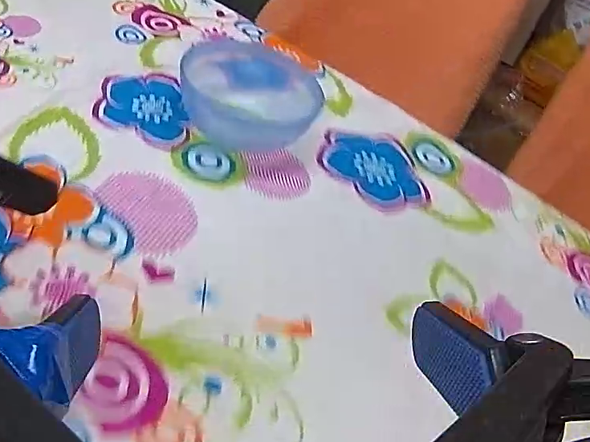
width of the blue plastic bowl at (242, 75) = 9.4 centimeters
